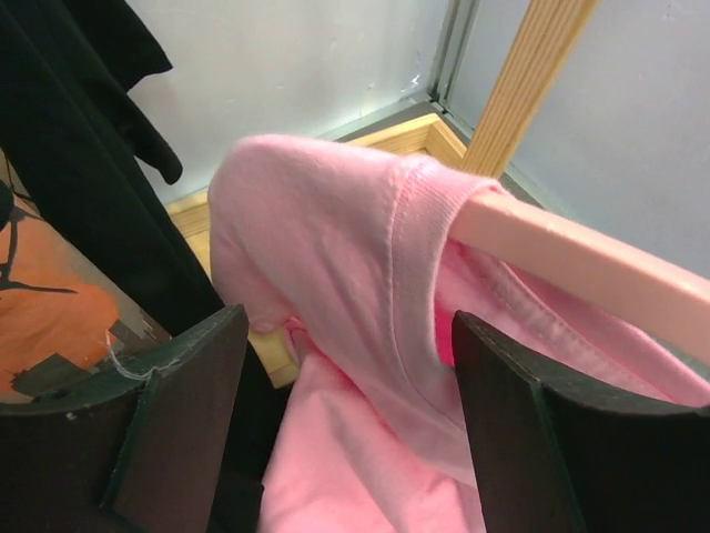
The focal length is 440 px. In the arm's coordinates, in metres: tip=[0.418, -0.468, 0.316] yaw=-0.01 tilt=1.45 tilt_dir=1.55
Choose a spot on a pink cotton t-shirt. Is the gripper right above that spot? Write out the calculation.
Pink cotton t-shirt: pixel (334, 250)
Going straight down, the gripper lands at: (332, 433)
Offset right in the picture ≈ -0.005 m
Offset up in the picture ≈ 0.025 m
Picture right, in the arm's axes = (cos(yaw), sin(yaw)) = (cos(-0.01), sin(-0.01)) = (1.000, -0.010)
Picture up, in the arm's axes = (-sin(yaw), cos(yaw)) = (0.010, 1.000)
Move = offset right × picture right + offset up × picture up = -0.005 × (1.000, -0.010) + 0.025 × (0.010, 1.000) = (-0.005, 0.025) m
Target = tip + move = (0.418, -0.468) + (-0.005, 0.025) = (0.413, -0.443) m
Length of the move = √((-0.005)² + 0.025²) = 0.025 m
Lined up (within 0.02 m)? 0.025 ≥ 0.02, so no
